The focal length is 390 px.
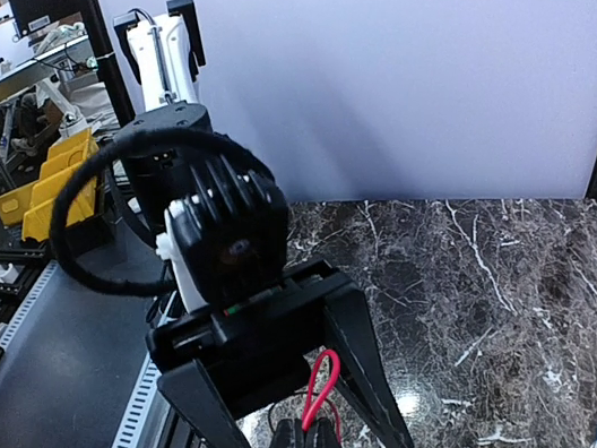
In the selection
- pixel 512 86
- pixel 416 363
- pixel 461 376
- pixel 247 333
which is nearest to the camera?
pixel 247 333

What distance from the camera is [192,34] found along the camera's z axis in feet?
1.276

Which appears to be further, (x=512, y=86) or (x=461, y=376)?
(x=512, y=86)

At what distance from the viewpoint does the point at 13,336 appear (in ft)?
1.943

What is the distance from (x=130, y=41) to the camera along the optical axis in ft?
1.140

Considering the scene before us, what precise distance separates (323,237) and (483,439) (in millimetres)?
432

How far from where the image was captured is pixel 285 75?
0.669 m

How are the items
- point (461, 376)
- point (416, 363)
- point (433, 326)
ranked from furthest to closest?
point (433, 326)
point (416, 363)
point (461, 376)

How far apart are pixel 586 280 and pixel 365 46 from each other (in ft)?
1.785

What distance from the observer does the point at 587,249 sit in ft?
1.854

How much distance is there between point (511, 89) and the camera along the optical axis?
0.615 meters

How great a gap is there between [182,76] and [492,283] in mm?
520

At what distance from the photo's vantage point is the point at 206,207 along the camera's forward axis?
0.392 feet

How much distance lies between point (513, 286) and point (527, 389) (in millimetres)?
179

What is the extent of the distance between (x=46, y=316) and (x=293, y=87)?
640 mm

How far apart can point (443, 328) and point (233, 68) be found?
0.566 meters

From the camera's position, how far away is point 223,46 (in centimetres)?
64.6

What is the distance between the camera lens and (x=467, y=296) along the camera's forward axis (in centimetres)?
54.2

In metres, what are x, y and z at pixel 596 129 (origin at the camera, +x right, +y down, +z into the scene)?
(0.611, -0.200, 0.620)

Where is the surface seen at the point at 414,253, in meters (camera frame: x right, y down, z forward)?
(0.194, 0.049, 0.629)

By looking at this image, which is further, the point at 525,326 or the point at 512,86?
the point at 512,86

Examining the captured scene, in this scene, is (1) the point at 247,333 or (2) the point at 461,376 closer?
(1) the point at 247,333

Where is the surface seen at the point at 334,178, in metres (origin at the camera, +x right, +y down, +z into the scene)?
(0.073, -0.095, 0.797)
